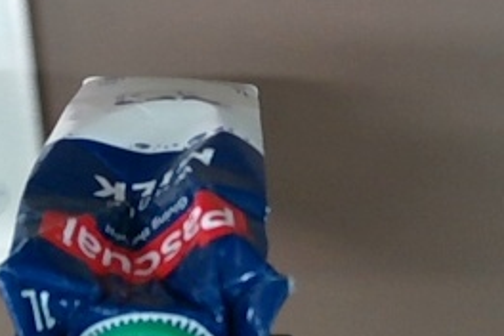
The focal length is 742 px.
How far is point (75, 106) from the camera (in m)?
0.230
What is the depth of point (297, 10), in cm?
42.2
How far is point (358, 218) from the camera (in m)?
0.455
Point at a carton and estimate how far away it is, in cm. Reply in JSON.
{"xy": [144, 237], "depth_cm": 16.8}
